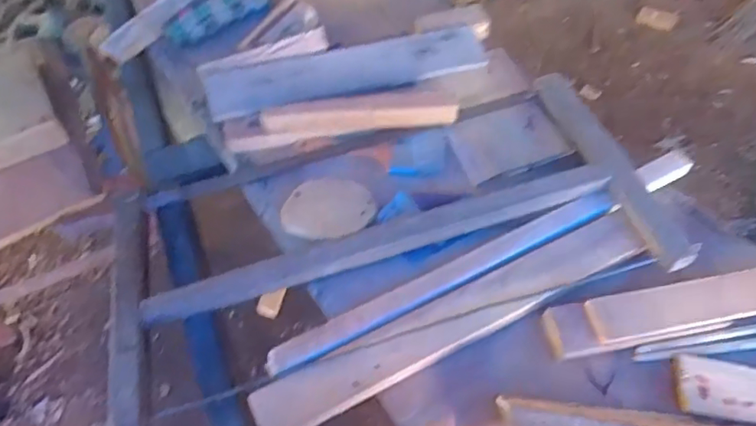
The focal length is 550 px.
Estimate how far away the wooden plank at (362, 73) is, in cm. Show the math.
Edges: (207, 98), (481, 44)
True size ≈ 37.0 cm
Size in the image = sqrt((481 - 207)^2 + (98 - 44)^2) = 279 px
Depth = focal length * true size / size in the image = 550 * 37.0 / 279 = 72.9 cm
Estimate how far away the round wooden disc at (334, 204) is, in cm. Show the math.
Edges: (279, 217), (376, 202)
True size ≈ 11.3 cm
Size in the image = sqrt((376 - 279)^2 + (217 - 202)^2) = 98 px
Depth = focal length * true size / size in the image = 550 * 11.3 / 98 = 63.4 cm
